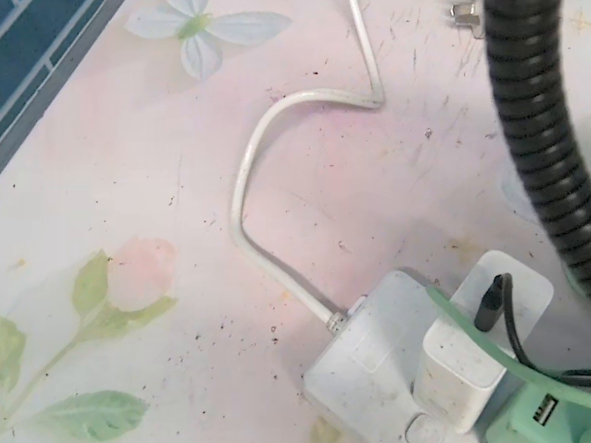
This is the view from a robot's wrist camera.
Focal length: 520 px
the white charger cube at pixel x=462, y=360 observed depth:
18.6 centimetres
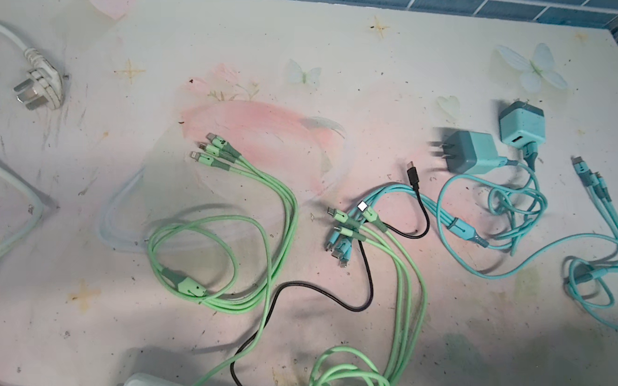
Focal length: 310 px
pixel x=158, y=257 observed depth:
25.2 centimetres
